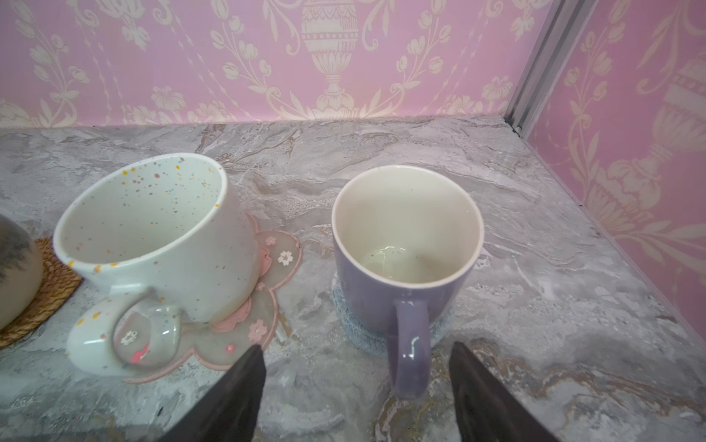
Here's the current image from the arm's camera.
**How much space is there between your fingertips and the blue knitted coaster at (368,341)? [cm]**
9 cm

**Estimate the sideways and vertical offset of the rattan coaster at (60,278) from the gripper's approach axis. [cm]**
left: 26 cm, then down: 6 cm

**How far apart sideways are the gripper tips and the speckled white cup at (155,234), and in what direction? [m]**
left: 0.16 m

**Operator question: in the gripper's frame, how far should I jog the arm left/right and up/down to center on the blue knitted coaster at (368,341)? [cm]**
right: 1 cm, then down: 7 cm

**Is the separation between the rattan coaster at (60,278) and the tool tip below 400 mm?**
yes

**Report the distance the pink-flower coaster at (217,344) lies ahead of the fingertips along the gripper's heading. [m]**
0.06 m

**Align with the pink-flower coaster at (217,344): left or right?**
left

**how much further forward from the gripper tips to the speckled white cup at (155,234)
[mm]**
107 mm

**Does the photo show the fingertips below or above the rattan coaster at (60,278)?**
below

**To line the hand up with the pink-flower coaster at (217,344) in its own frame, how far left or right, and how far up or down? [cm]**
left: 10 cm, then down: 8 cm

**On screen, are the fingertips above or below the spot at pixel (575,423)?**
above

